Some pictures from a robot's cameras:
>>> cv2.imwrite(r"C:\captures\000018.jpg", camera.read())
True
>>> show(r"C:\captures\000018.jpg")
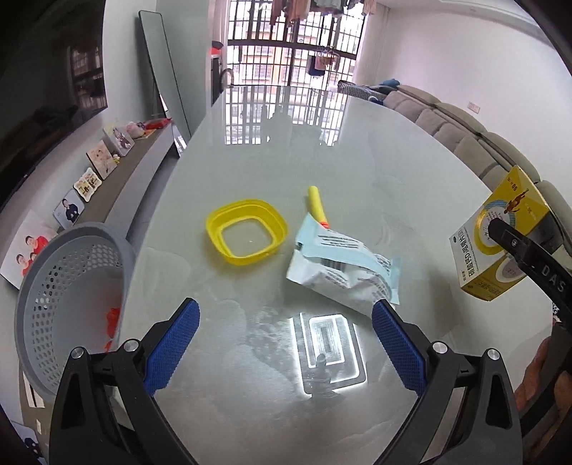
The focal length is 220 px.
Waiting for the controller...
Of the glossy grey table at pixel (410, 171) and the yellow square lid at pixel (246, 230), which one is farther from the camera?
Of the two, the yellow square lid at pixel (246, 230) and the glossy grey table at pixel (410, 171), the farther is the glossy grey table.
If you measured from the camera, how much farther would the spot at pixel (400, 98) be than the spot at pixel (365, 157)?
The extra depth of the spot at pixel (400, 98) over the spot at pixel (365, 157) is 1750 millimetres.
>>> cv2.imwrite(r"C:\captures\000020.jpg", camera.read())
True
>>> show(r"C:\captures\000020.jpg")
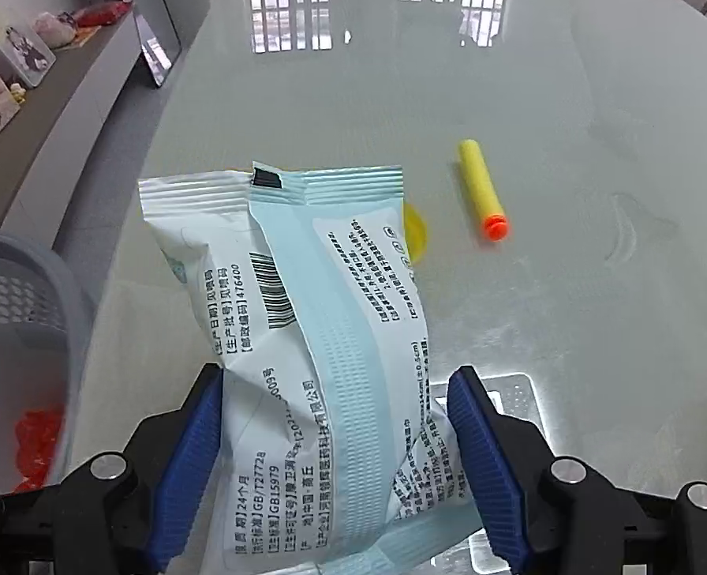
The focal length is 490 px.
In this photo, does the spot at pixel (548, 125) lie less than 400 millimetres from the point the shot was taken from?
yes
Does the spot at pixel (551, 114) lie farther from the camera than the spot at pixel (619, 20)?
no
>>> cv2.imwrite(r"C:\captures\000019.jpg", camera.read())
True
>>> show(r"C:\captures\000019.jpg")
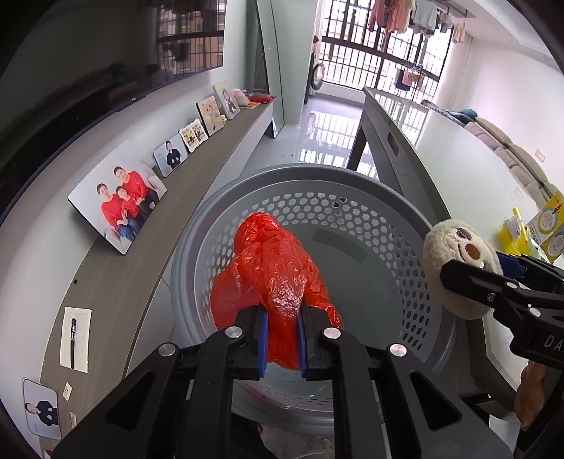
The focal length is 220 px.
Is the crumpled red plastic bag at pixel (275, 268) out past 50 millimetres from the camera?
yes
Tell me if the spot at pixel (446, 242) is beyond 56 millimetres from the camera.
yes
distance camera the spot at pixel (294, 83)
Measured from the camera, the spot at pixel (294, 83) is 1776 millimetres away.
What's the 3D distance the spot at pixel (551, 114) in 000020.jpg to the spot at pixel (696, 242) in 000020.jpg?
The straight-line distance between the spot at pixel (551, 114) in 000020.jpg and the spot at pixel (696, 242) in 000020.jpg is 144 millimetres.
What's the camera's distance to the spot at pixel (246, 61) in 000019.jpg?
The range from the camera to the spot at pixel (246, 61) in 000019.jpg is 1392 millimetres.
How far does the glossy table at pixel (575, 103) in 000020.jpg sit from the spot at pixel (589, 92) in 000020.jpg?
The segment joining the spot at pixel (589, 92) in 000020.jpg and the glossy table at pixel (575, 103) in 000020.jpg has a length of 32 millimetres.
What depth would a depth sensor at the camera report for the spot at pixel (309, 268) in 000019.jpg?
From where the picture was taken, the spot at pixel (309, 268) in 000019.jpg is about 120 millimetres away.
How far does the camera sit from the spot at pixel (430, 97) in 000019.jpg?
The estimated depth of the spot at pixel (430, 97) in 000019.jpg from the camera is 2649 millimetres.
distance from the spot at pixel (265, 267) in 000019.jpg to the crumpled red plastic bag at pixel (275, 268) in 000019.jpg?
distance from the spot at pixel (265, 267) in 000019.jpg to the crumpled red plastic bag at pixel (275, 268) in 000019.jpg is roughly 5 millimetres
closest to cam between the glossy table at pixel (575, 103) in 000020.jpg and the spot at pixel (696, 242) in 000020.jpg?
Between the glossy table at pixel (575, 103) in 000020.jpg and the spot at pixel (696, 242) in 000020.jpg, the one that comes first in depth is the spot at pixel (696, 242) in 000020.jpg.
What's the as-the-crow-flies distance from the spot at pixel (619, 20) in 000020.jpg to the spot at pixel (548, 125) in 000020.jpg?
A string stretched from the spot at pixel (619, 20) in 000020.jpg to the spot at pixel (548, 125) in 000020.jpg would measure 367 millimetres.
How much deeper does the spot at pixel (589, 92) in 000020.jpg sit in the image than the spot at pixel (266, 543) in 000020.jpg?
The distance from the camera to the spot at pixel (589, 92) in 000020.jpg exceeds that to the spot at pixel (266, 543) in 000020.jpg by 258 millimetres.
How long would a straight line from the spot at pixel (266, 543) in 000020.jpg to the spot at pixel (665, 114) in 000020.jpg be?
A straight line from the spot at pixel (266, 543) in 000020.jpg to the spot at pixel (665, 114) in 000020.jpg would be 436 millimetres long.
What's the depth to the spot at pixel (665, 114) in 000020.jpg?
Looking through the camera, the spot at pixel (665, 114) in 000020.jpg is about 342 millimetres away.
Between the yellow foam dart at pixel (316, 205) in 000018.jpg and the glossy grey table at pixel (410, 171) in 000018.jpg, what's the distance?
The estimated distance from the glossy grey table at pixel (410, 171) in 000018.jpg to the yellow foam dart at pixel (316, 205) in 000018.jpg is 281 millimetres.
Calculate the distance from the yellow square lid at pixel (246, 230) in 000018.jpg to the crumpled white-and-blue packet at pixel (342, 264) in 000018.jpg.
distance from the yellow square lid at pixel (246, 230) in 000018.jpg to the crumpled white-and-blue packet at pixel (342, 264) in 000018.jpg is roughly 107 millimetres
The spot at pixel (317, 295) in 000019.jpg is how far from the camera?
The spot at pixel (317, 295) in 000019.jpg has a depth from the camera of 112 millimetres.
